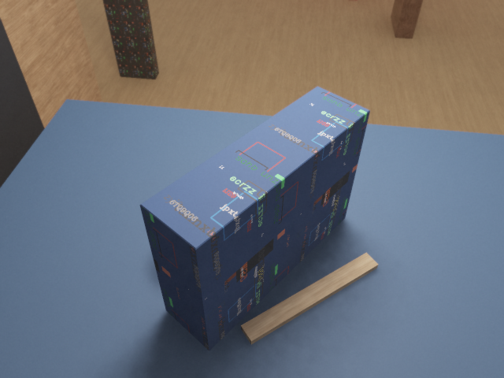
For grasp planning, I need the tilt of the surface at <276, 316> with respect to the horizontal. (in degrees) 0°.
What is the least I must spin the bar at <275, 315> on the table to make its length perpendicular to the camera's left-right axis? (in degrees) 57°.
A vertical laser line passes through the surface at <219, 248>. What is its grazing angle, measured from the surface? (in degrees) 0°.
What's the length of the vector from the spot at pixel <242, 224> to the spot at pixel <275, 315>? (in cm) 15.1 centimeters.
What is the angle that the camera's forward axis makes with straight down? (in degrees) 45°.
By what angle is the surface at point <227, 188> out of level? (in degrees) 0°.
